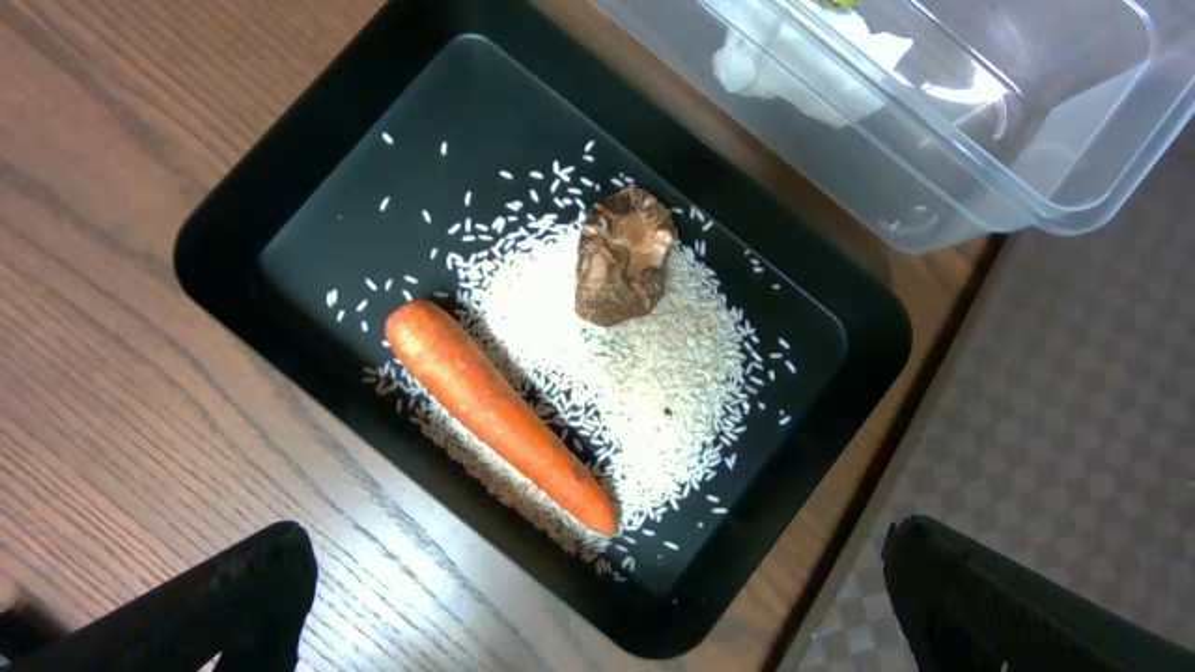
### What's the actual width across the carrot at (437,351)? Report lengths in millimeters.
24 millimeters

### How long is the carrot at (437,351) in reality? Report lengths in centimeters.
12.8 centimeters

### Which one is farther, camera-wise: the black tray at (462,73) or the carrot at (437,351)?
The black tray

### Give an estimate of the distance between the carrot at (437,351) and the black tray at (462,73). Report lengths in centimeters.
14.2 centimeters

